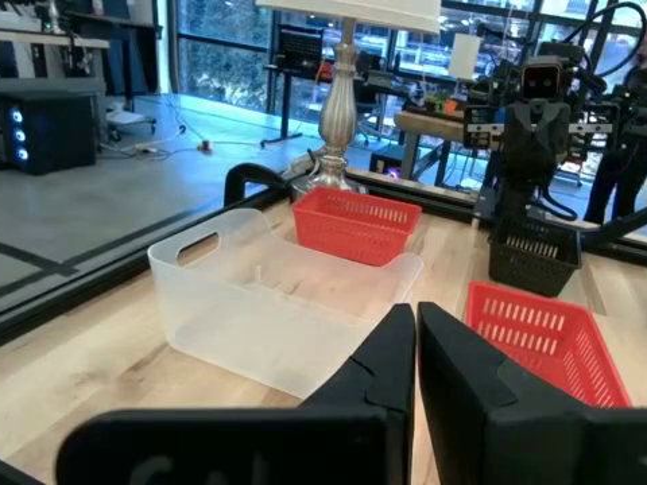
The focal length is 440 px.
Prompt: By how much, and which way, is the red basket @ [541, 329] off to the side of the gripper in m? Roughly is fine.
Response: right: 0.15

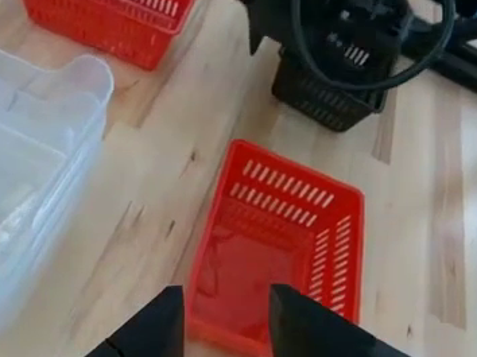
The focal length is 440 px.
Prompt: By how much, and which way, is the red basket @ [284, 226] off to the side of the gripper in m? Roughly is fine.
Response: right: 0.07

